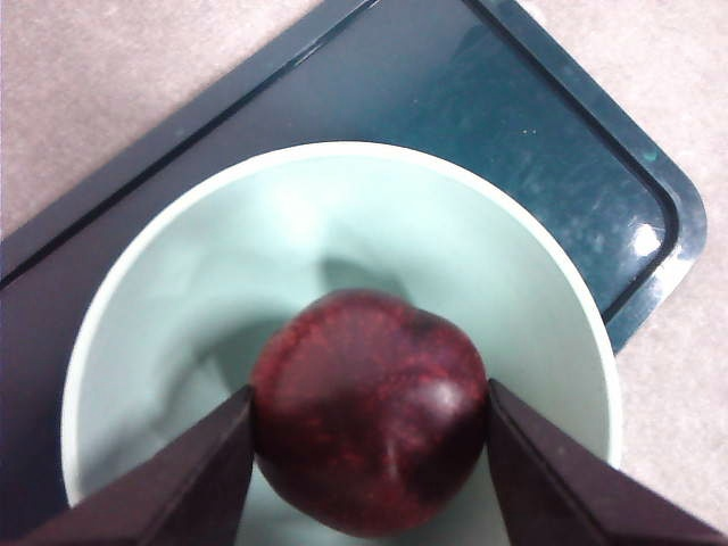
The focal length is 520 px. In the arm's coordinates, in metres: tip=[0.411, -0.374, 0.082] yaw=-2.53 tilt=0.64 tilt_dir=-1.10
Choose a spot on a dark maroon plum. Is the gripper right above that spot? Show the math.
Dark maroon plum: at (371, 445)
Where the gripper would land: (376, 397)
Gap right in the picture ≈ -0.003 m
Gap up in the picture ≈ -0.010 m
Picture right, in the arm's axes = (cos(yaw), sin(yaw)) = (cos(-2.53), sin(-2.53)) = (-0.819, -0.574)
Picture up, in the arm's axes = (-sin(yaw), cos(yaw)) = (0.574, -0.819)
Move = gap right × picture right + gap up × picture up = -0.003 × (-0.819, -0.574) + (-0.010) × (0.574, -0.819) = (-0.003, 0.010) m
Target = tip + move = (0.411, -0.374) + (-0.003, 0.010) = (0.408, -0.364) m
Distance to move = √((-0.003)² + 0.010²) = 0.010 m
Lined up (within 0.02 m)? 0.010 < 0.02, so yes
